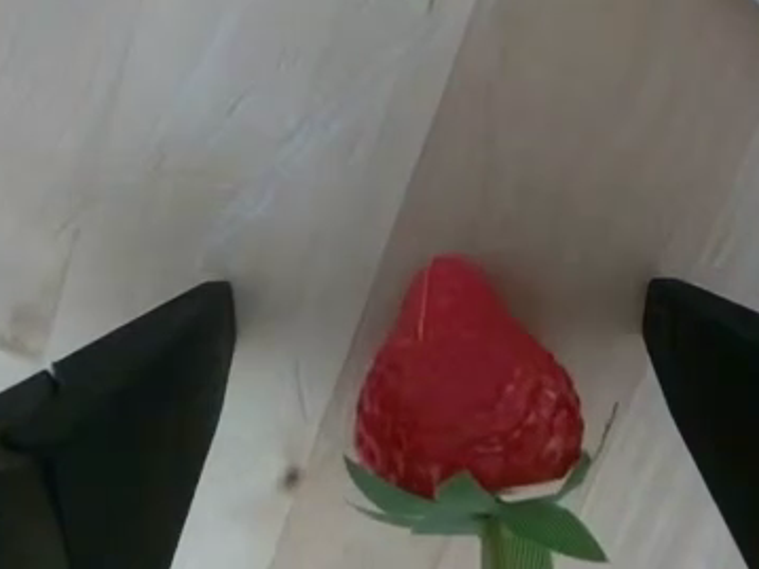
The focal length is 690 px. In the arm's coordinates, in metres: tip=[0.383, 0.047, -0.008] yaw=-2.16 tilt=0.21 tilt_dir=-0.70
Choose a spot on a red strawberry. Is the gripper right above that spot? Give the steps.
Red strawberry: pixel (468, 402)
Going straight down, the gripper lands at: (445, 315)
Error right in the picture ≈ 0.001 m
Error up in the picture ≈ -0.004 m
Picture right, in the arm's axes = (cos(yaw), sin(yaw)) = (cos(-2.16), sin(-2.16)) = (-0.556, -0.831)
Picture up, in the arm's axes = (-sin(yaw), cos(yaw)) = (0.831, -0.556)
Move = error right × picture right + error up × picture up = 0.001 × (-0.556, -0.831) + (-0.004) × (0.831, -0.556) = (-0.004, 0.001) m
Target = tip + move = (0.383, 0.047) + (-0.004, 0.001) = (0.379, 0.048) m
Distance to move = √((-0.004)² + 0.001²) = 0.004 m
Lined up (within 0.02 m)? 0.004 < 0.02, so yes
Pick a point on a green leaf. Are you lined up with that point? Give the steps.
Green leaf: pixel (402, 504)
Going straight down, the gripper lands at: (445, 315)
Error right in the picture ≈ -0.008 m
Error up in the picture ≈ -0.016 m
Picture right, in the arm's axes = (cos(yaw), sin(yaw)) = (cos(-2.16), sin(-2.16)) = (-0.556, -0.831)
Picture up, in the arm's axes = (-sin(yaw), cos(yaw)) = (0.831, -0.556)
Move = error right × picture right + error up × picture up = -0.008 × (-0.556, -0.831) + (-0.016) × (0.831, -0.556) = (-0.009, 0.016) m
Target = tip + move = (0.383, 0.047) + (-0.009, 0.016) = (0.374, 0.063) m
Distance to move = √((-0.009)² + 0.016²) = 0.018 m
Lined up (within 0.02 m)? 0.018 < 0.02, so yes
